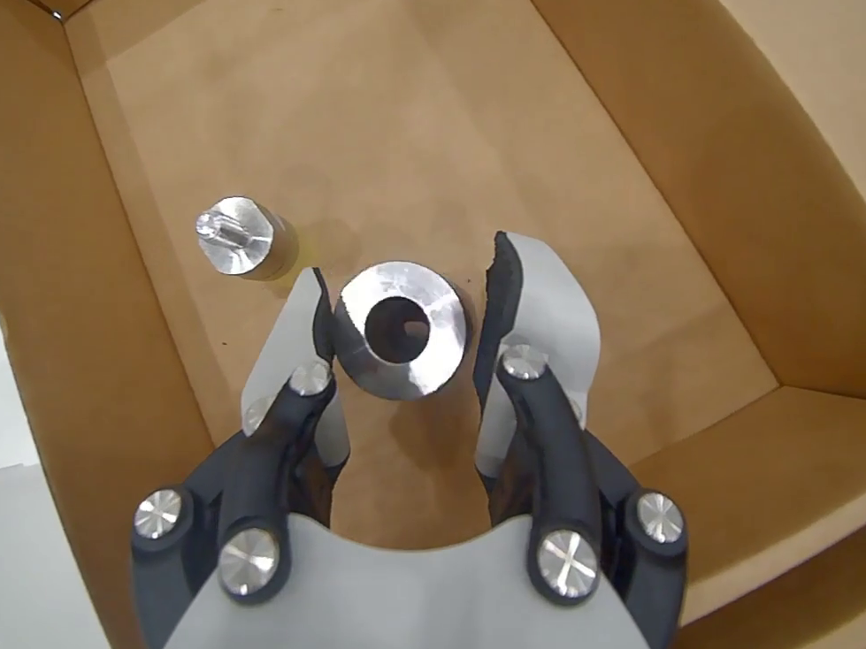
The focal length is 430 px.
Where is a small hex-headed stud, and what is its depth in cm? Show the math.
Pixel: (235, 235)
Edge pixels: (222, 273), (268, 209)
Apparent span = √((268 - 222)² + (273 - 209)²) = 79 px
True span ≈ 2.4 cm
Depth = focal length × true span / apparent span = 430 × 2.4 / 79 = 13.1 cm
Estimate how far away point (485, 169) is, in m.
0.17
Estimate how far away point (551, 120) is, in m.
0.17
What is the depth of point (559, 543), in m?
0.06
